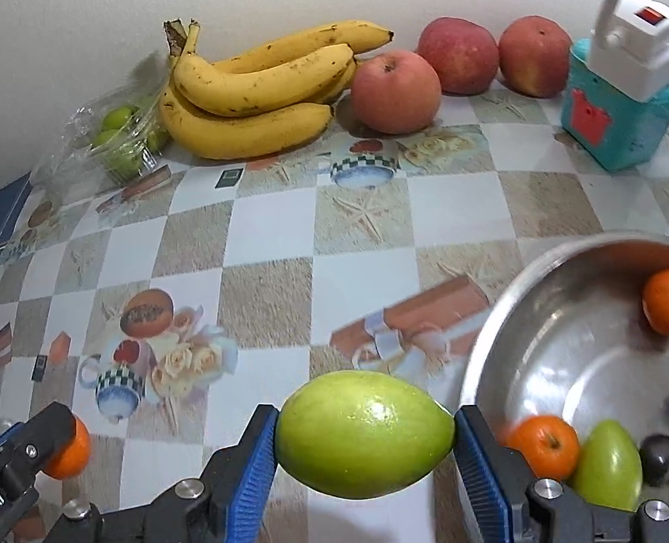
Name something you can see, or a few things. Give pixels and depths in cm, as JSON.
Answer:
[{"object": "white plug", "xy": [643, 55], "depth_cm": 14.8}, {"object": "steel bowl", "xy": [520, 309], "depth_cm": 18.2}, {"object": "green fruit", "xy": [366, 433], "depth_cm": 9.5}]

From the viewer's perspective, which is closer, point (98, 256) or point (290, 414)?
point (290, 414)

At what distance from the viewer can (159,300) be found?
274 millimetres

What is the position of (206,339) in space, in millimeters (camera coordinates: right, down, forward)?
(-86, 43, 249)

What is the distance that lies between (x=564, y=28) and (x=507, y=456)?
447mm

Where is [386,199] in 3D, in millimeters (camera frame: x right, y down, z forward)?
(36, -51, 271)

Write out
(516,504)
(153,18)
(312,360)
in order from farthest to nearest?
(153,18)
(312,360)
(516,504)

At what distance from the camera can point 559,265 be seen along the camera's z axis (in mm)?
186

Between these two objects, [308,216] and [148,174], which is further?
[148,174]

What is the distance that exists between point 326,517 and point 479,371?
0.11 m

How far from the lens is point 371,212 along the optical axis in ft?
0.88

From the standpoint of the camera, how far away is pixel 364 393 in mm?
102

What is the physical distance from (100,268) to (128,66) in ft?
0.87

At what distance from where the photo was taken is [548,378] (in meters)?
0.18

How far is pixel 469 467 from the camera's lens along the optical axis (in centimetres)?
9.0

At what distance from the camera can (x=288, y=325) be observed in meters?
0.24

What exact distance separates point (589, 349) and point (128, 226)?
1.224 feet

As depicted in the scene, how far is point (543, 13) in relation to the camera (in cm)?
31.0
